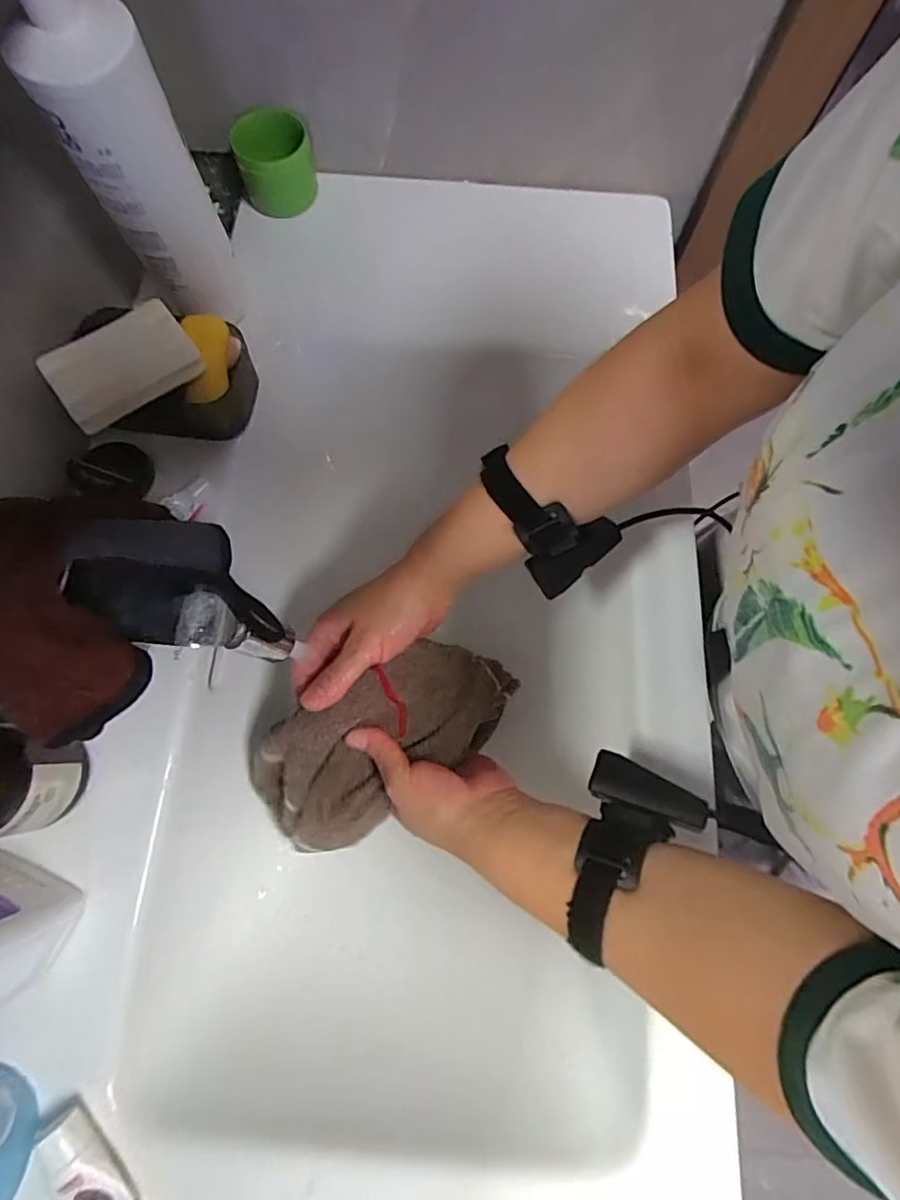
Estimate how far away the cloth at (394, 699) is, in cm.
44.7
